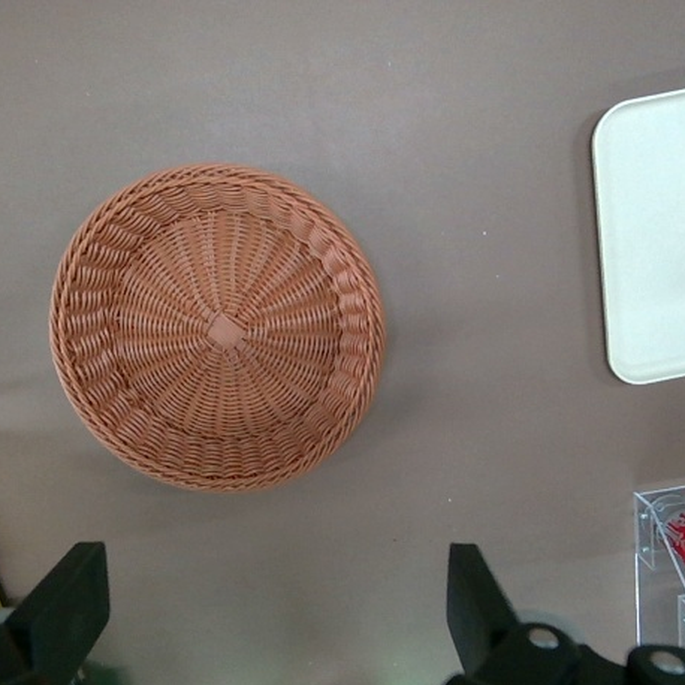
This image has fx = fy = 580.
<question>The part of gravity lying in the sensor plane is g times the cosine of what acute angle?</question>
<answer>78°</answer>
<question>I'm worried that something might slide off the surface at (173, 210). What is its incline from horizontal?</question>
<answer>54°</answer>
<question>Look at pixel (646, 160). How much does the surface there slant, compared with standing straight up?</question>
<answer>90°</answer>
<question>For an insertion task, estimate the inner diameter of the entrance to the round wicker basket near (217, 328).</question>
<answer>27.3 cm</answer>
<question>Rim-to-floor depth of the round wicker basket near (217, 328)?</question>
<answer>4.5 cm</answer>
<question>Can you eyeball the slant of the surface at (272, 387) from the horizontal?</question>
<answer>1°</answer>
